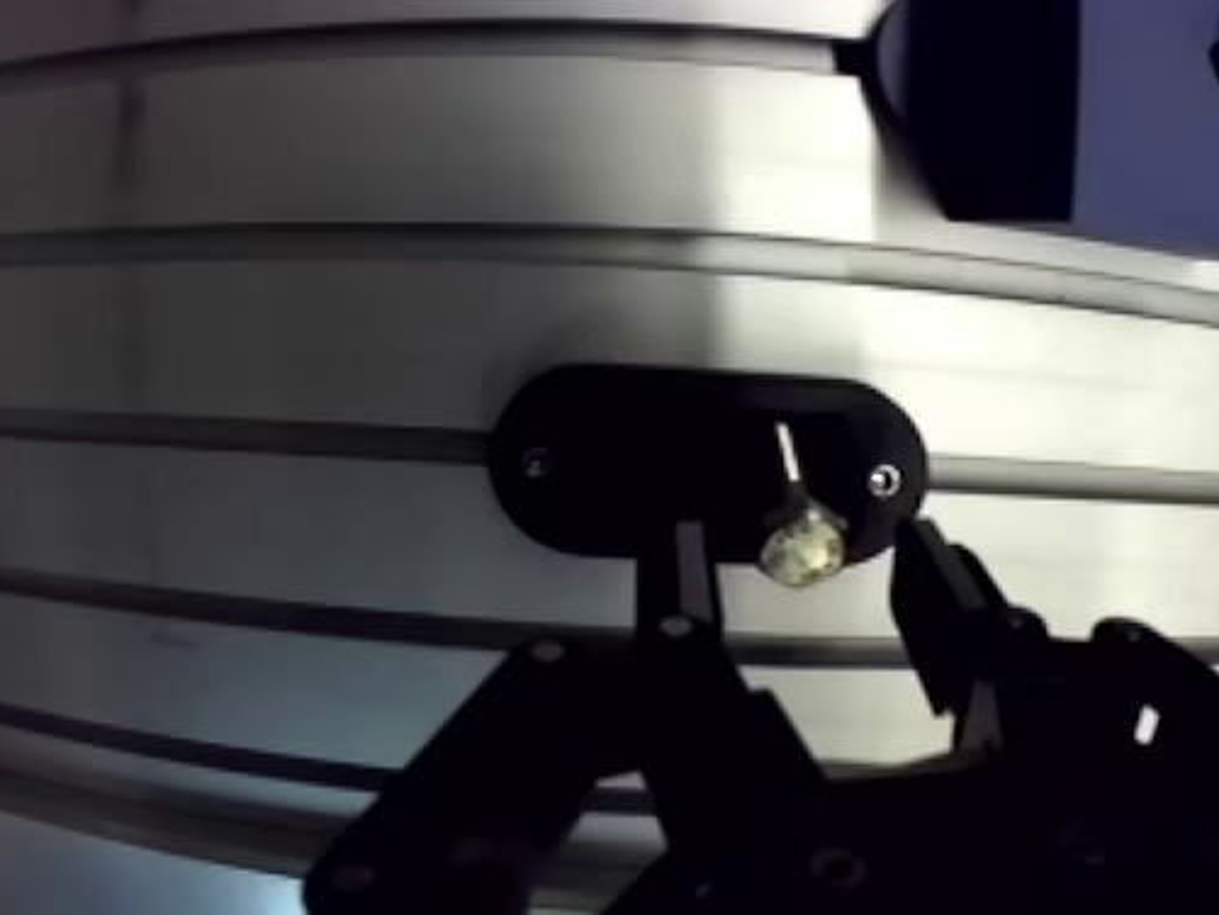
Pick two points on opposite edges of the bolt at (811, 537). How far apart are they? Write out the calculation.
True size ≈ 1.7 cm
Edges: (788, 585), (826, 509)
Apparent size = √((826 - 788)² + (585 - 509)²) = 85 px
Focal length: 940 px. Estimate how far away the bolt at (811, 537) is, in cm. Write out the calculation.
Depth = focal length × true size / apparent size = 940 × 1.7 / 85 = 18.8 cm
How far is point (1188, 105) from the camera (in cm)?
13.7
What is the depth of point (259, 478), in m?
0.229
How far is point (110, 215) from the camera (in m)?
0.211
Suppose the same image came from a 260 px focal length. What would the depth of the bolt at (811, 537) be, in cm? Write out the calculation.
Depth = focal length × true size / apparent size = 260 × 1.7 / 85 = 5.2 cm
